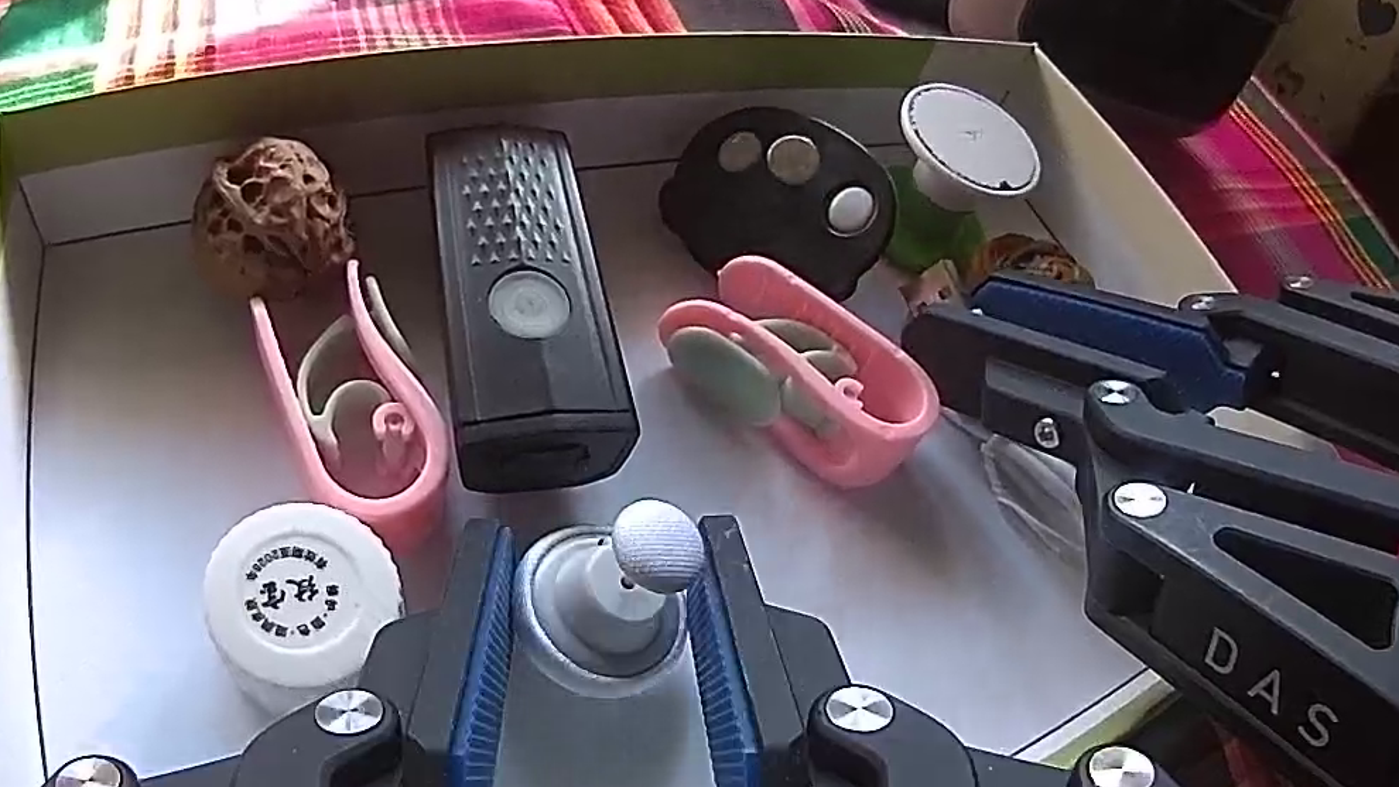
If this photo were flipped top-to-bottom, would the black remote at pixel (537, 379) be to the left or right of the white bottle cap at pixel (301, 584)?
right
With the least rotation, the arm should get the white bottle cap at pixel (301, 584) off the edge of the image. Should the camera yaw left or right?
right
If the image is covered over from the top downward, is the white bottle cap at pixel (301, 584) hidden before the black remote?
no
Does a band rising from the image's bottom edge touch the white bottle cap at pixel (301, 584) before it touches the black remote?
yes
